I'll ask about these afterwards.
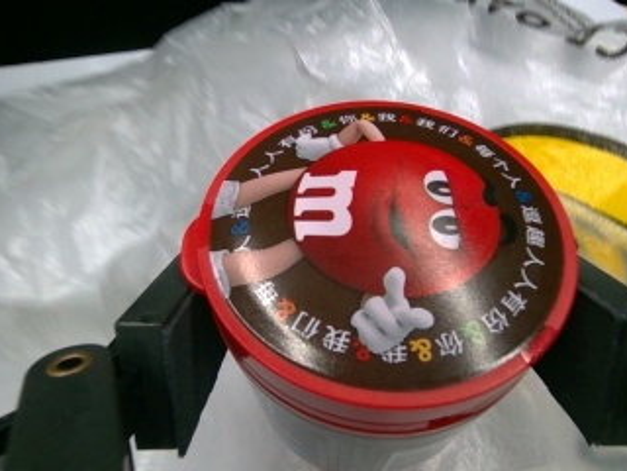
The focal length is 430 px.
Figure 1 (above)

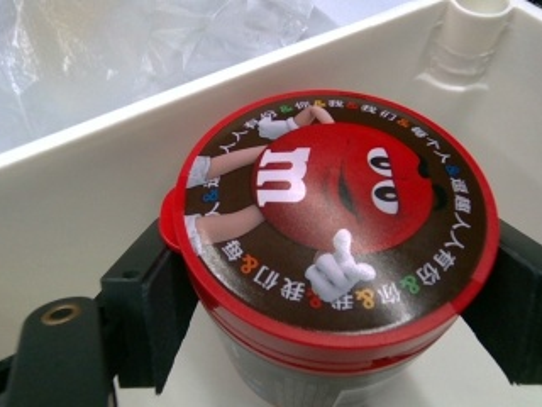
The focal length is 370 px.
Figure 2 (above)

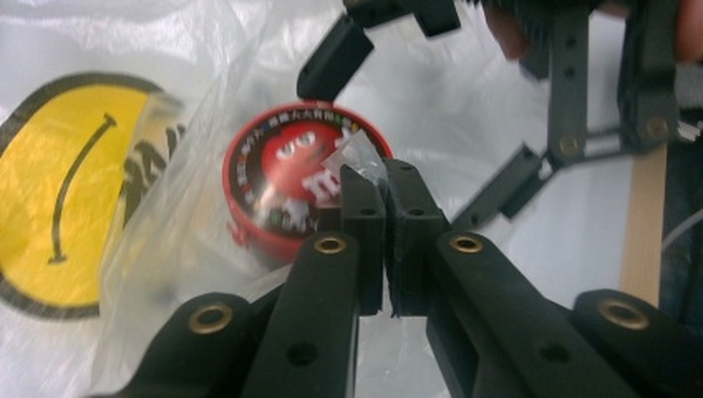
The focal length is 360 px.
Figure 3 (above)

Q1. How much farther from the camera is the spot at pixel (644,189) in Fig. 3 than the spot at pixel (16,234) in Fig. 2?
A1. 147 mm

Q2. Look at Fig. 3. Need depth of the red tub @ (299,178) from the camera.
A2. 118 mm

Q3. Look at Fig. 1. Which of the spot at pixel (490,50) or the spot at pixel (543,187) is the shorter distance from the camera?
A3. The spot at pixel (543,187)

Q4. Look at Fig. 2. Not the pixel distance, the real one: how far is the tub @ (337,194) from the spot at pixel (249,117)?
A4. 27 mm

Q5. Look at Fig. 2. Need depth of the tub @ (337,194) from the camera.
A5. 61 mm

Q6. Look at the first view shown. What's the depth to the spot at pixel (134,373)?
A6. 61 mm

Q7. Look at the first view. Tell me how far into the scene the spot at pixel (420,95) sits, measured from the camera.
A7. 207 mm

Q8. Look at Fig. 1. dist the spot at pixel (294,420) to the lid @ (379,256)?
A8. 28 mm

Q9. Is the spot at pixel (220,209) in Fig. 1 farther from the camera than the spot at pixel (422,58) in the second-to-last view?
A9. No

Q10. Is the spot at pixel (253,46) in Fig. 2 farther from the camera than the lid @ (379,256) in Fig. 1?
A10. Yes

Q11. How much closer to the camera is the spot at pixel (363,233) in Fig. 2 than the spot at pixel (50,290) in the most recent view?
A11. 85 mm

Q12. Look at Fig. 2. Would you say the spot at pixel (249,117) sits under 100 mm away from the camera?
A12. Yes

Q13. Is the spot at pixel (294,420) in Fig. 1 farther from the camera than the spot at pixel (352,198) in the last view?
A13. No

